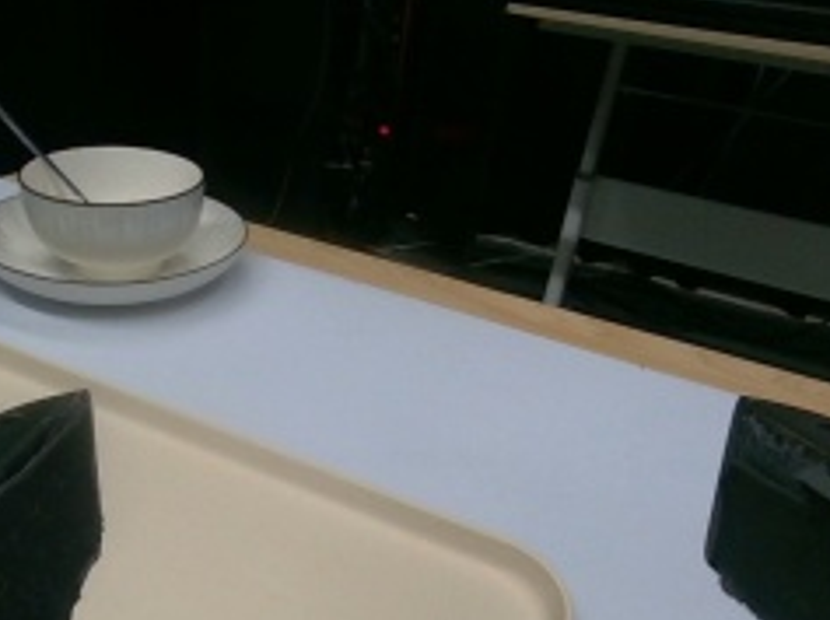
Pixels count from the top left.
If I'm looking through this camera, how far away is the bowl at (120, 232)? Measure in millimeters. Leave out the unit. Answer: 449
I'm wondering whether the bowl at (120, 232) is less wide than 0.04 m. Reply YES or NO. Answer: NO
